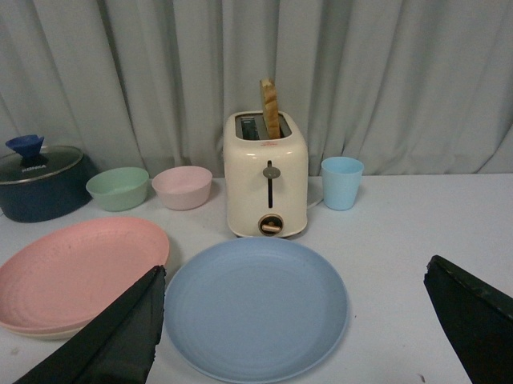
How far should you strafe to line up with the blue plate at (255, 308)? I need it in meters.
Probably 0.011 m left.
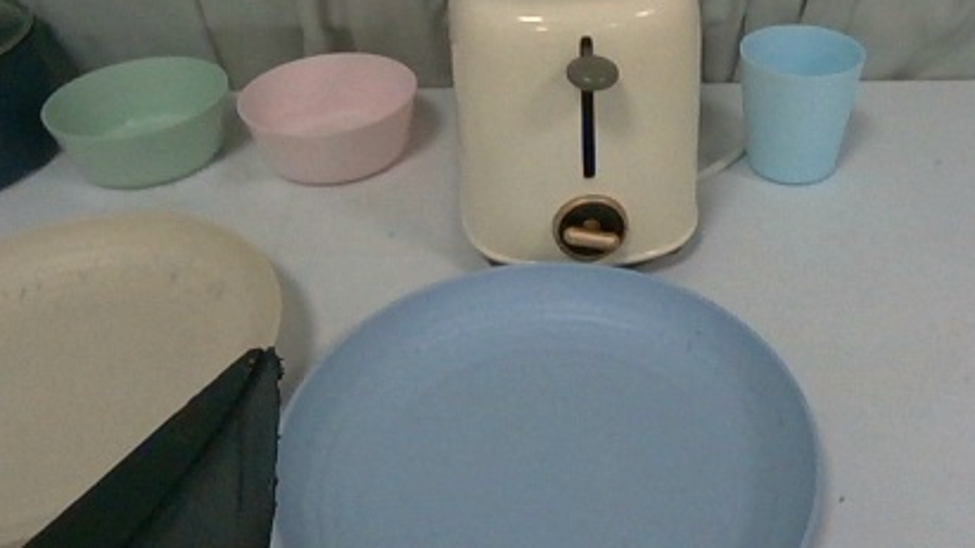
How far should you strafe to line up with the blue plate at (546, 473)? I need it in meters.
Probably 0.011 m left.
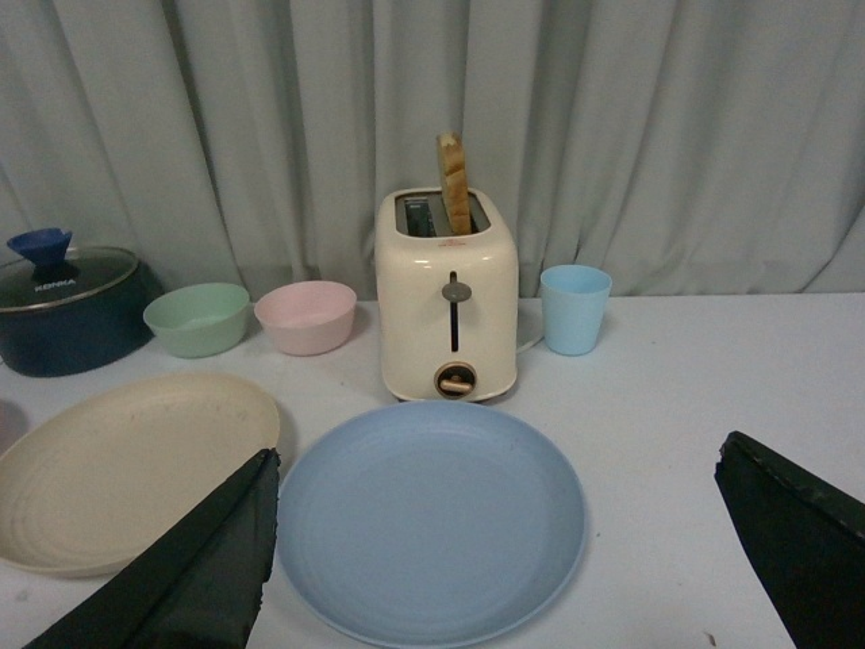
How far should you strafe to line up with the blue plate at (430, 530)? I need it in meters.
Probably 0.011 m left.
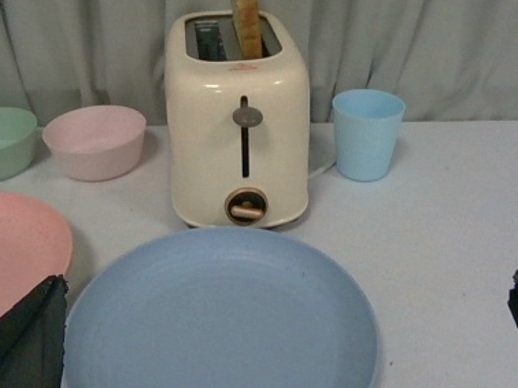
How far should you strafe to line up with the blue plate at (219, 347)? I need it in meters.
Probably 0.011 m left.
